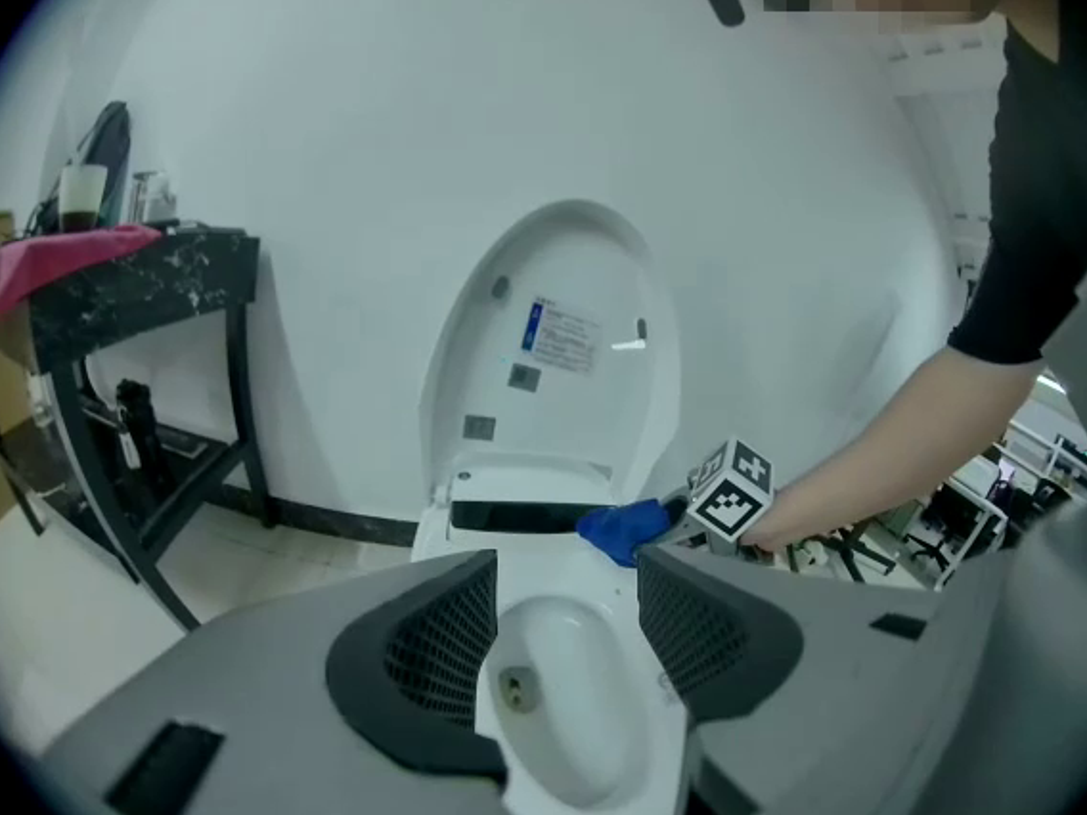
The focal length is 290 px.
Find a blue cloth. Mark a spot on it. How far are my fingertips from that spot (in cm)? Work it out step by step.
Where the fingertips would meet: at (595, 538), depth ≈ 11.0 cm
Blue cloth: at (615, 530), depth ≈ 36.5 cm
Ahead = object depth - fingertip depth = 36.5 - 11.0 = 25.5 cm
Right of the fingertips ≈ 4.5 cm
Down from the fingertips ≈ 11.3 cm
Straight-line distance = √(ahead² + right² + down²) = √(25.5² + 4.5² + 11.3²) = 28.3 cm
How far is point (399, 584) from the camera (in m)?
0.07
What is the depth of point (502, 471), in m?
0.49
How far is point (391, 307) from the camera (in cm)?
53.3
